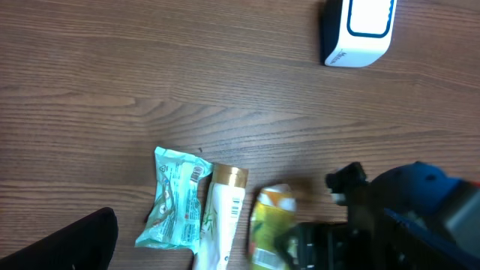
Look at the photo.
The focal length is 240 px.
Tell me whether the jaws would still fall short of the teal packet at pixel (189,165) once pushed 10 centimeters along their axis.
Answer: yes
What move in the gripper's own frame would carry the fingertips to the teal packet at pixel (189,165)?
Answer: The gripper should go 2.7 inches to the left, 4.1 inches down and 7.9 inches forward.
